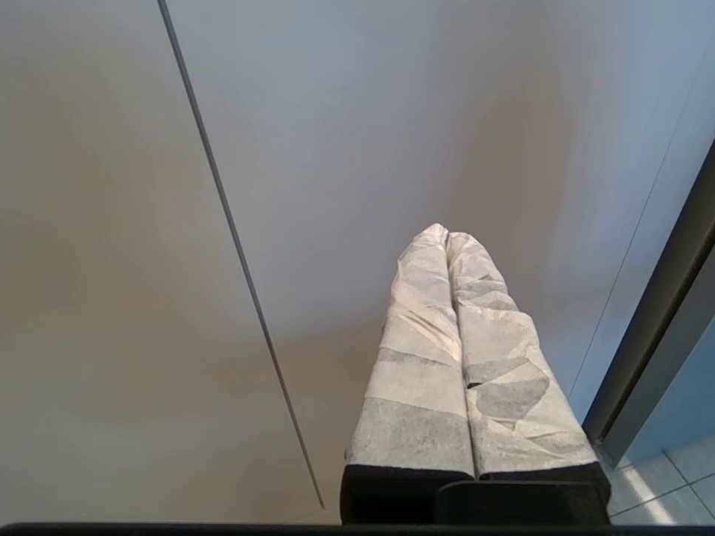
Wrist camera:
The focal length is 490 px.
Query: Is the cupboard door located at <113, 223> less than 30 centimeters away from where the picture was taken?
A. Yes
B. No
Result: B
Query: Say the depth of the spot at pixel <111, 84>.
A. 18.2 centimeters
B. 56.3 centimeters
C. 10.3 centimeters
D. 32.0 centimeters
Result: D
Query: How far is the spot at pixel <23, 328> from where the picture was taken?
A. 20.9 centimeters
B. 29.5 centimeters
C. 14.8 centimeters
D. 41.8 centimeters
Result: D
Query: Given 20 centimeters, is the spot at pixel <550, 229> nearer the camera than that?
A. No
B. Yes
Result: A
Query: From the camera, how far is the spot at pixel <153, 157>?
A. 35.7 centimeters
B. 19.2 centimeters
Result: A
